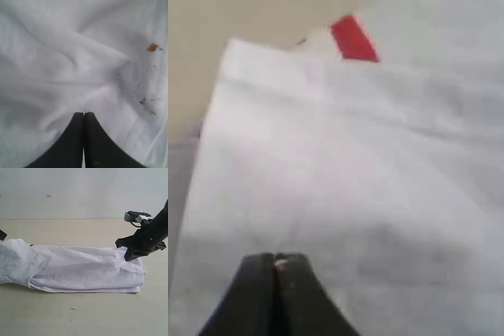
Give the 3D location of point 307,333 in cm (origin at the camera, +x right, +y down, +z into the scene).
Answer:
(-0.4, 2.5, 8.4)

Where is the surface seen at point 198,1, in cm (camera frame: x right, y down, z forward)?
(-6.8, -8.3, 26.2)

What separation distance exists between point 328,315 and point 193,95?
7.45 inches

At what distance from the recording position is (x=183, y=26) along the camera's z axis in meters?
0.260

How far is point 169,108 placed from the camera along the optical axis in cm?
25.6

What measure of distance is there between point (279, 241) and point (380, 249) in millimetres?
37

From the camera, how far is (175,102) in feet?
0.841

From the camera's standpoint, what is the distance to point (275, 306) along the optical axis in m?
0.095

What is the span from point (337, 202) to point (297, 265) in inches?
3.78

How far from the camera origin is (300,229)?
204 millimetres

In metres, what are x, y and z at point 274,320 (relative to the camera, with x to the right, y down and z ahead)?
(-0.011, 0.026, 0.095)

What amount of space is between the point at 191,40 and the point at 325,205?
11.6 cm

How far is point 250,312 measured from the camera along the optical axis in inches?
3.54

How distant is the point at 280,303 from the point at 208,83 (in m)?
0.182

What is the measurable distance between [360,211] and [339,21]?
9.2 centimetres

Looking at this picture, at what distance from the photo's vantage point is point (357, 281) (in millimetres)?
207

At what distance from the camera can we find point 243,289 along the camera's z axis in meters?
0.098

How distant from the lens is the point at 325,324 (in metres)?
0.087
